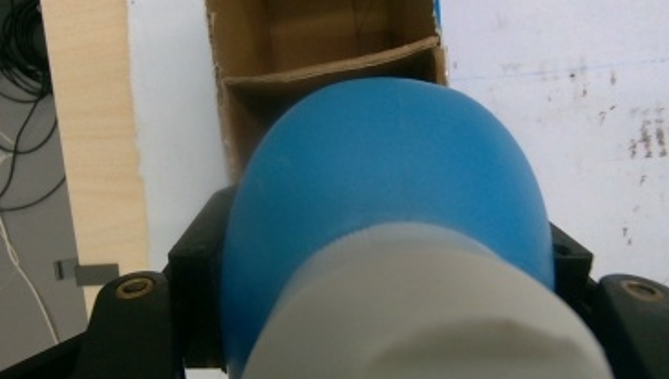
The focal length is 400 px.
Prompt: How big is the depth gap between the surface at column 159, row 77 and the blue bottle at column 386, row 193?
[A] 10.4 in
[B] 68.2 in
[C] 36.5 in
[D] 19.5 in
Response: A

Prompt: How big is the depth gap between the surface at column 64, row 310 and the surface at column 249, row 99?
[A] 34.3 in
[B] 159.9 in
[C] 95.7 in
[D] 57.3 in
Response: A

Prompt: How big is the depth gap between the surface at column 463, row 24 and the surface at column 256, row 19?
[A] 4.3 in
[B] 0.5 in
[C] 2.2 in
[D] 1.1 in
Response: C

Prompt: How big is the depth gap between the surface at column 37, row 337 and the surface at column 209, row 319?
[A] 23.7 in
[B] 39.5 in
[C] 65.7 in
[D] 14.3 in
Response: B

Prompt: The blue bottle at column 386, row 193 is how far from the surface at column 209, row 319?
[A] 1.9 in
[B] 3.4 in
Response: A

